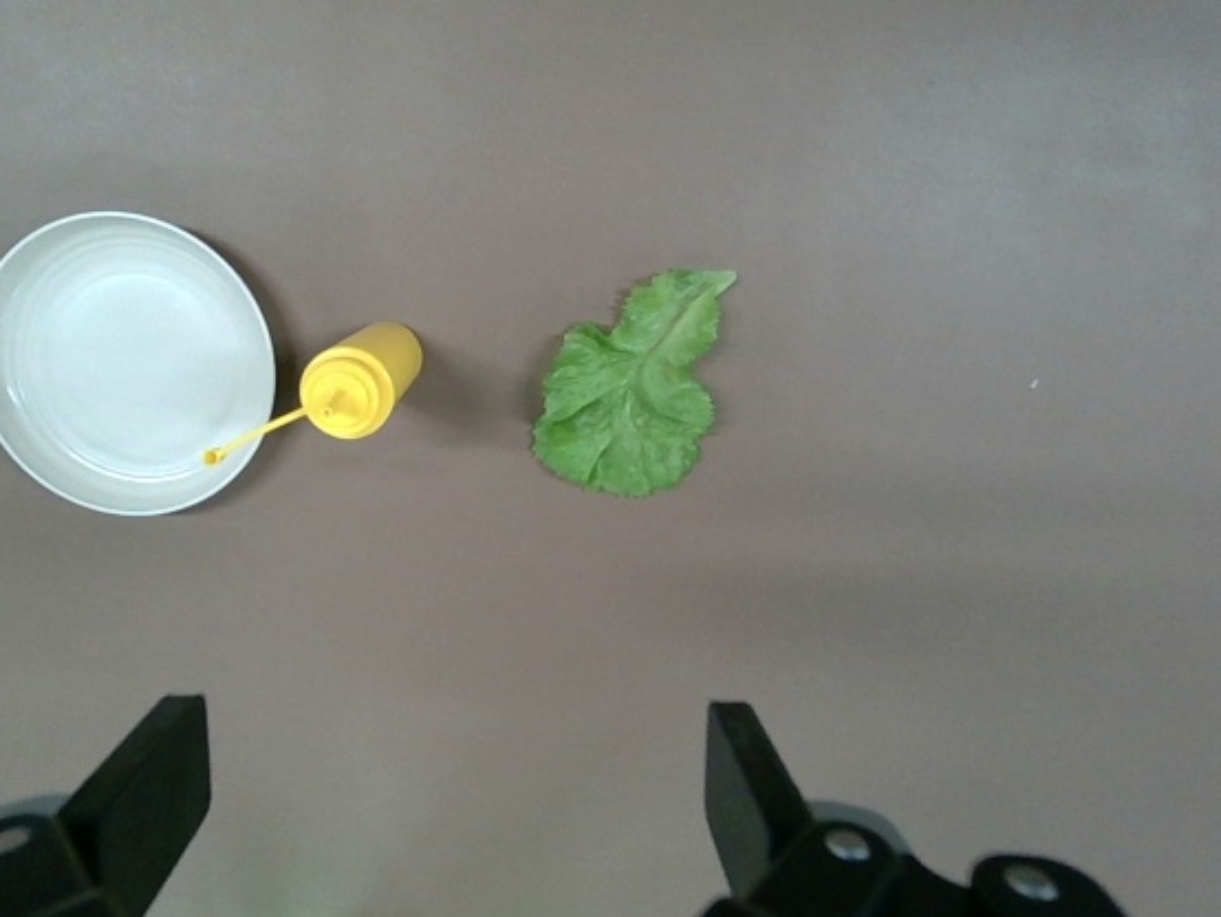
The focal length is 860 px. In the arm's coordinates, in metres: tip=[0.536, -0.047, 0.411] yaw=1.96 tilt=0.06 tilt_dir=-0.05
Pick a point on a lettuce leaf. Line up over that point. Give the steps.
Lettuce leaf: pixel (627, 419)
Where the gripper would land: (513, 397)
Gap right in the image: about 0.075 m
Gap up in the image: about -0.015 m
Image right, in the arm's axes = (cos(yaw), sin(yaw)) = (cos(1.96), sin(1.96)) = (-0.379, 0.925)
Image up, in the arm's axes = (-sin(yaw), cos(yaw)) = (-0.925, -0.379)
Move = gap right * image right + gap up * image up = 0.075 * (-0.379, 0.925) + (-0.015) * (-0.925, -0.379) = (-0.015, 0.075) m
Target = tip + move = (0.536, -0.047) + (-0.015, 0.075) = (0.521, 0.028) m
Length of the move = sqrt((-0.015)^2 + 0.075^2) = 0.076 m
Lined up before moving (within 0.02 m)? 0.076 >= 0.02, so no
